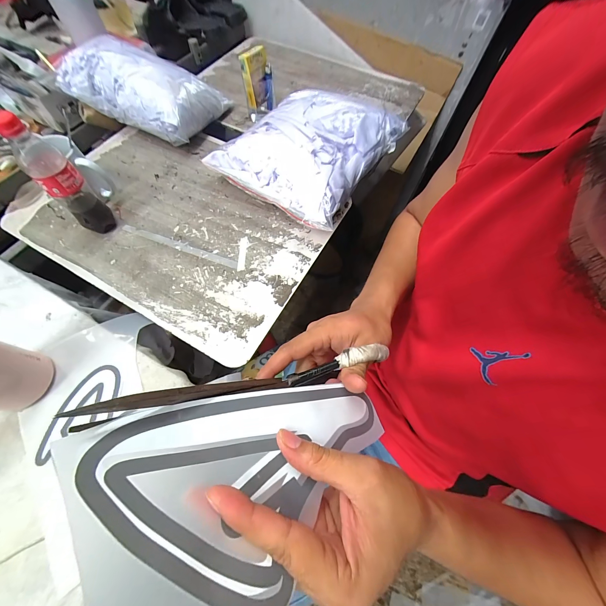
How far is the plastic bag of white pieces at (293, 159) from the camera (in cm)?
54.9
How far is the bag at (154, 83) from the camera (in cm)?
58.0
